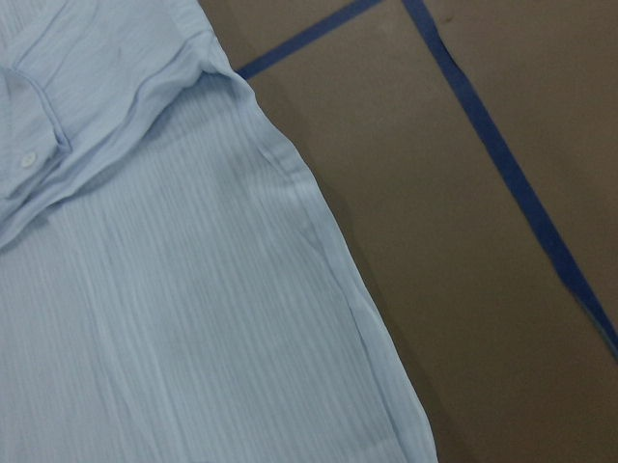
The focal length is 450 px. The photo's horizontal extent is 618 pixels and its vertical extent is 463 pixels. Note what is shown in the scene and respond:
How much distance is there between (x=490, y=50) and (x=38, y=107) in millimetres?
286

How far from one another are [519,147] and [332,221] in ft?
0.323

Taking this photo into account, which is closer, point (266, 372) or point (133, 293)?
point (266, 372)

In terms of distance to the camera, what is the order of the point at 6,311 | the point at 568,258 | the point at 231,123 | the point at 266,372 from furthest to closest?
the point at 6,311 > the point at 231,123 > the point at 266,372 > the point at 568,258

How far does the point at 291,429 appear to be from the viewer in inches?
8.79

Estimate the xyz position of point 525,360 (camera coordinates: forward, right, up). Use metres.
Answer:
(0.201, 0.097, -0.059)

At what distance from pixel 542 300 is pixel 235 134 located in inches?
7.14

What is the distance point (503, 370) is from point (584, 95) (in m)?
0.136

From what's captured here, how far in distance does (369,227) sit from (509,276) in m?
0.070

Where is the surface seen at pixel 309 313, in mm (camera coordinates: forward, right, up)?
(230, 0, -43)

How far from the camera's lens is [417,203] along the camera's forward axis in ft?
0.741

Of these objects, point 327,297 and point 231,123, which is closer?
point 327,297

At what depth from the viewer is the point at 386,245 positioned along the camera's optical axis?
0.227 metres

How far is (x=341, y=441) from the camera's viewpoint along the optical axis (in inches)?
8.46

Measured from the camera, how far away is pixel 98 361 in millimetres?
259

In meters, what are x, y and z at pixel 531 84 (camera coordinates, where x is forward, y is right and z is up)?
(0.220, 0.109, 0.072)

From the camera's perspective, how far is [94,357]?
260 millimetres

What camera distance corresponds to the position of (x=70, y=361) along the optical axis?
263 mm

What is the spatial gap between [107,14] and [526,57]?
261 mm

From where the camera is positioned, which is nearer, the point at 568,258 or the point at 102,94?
the point at 568,258

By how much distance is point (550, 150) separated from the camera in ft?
0.698

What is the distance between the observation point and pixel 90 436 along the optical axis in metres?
0.248

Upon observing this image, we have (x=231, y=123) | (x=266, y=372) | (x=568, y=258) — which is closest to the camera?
(x=568, y=258)
